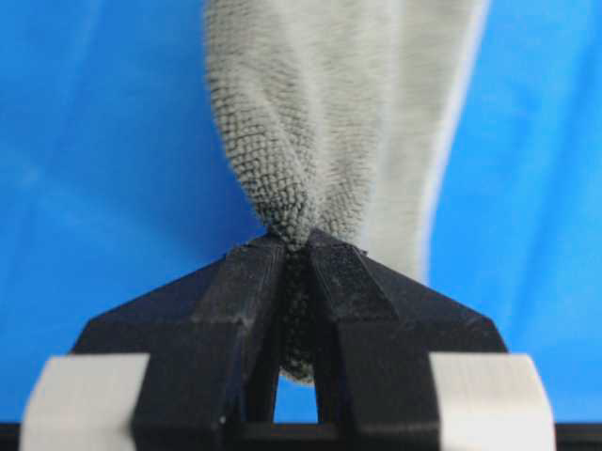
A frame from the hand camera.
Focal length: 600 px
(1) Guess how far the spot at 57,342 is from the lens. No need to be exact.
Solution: 0.31 m
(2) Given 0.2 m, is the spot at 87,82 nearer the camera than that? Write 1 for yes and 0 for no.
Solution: 0
